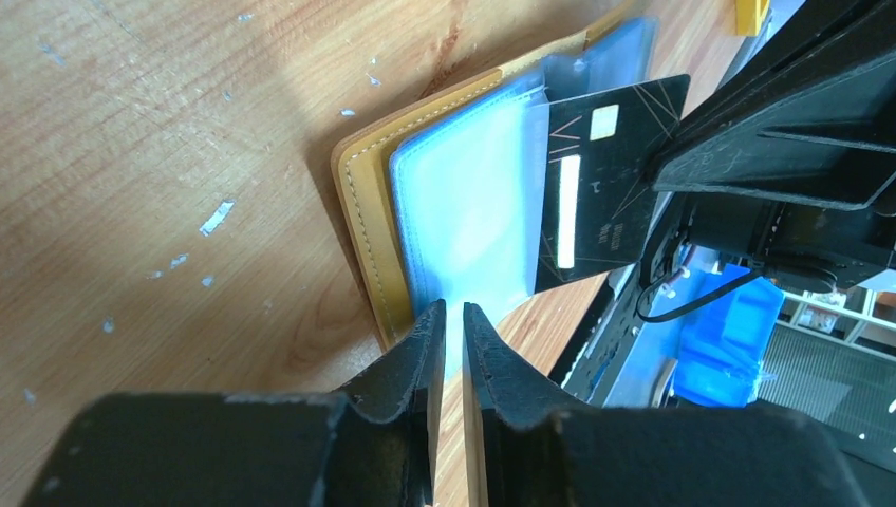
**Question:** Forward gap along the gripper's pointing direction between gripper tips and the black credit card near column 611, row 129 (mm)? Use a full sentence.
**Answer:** The forward offset of the black credit card near column 611, row 129 from the gripper's fingertips along the gripper's axis is 43 mm.

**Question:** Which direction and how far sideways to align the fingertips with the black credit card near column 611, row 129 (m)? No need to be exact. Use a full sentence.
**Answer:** The arm's lateral step to align the jaws with the black credit card near column 611, row 129 is 0.05 m to the right.

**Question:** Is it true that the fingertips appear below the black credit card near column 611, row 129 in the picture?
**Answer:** Yes.

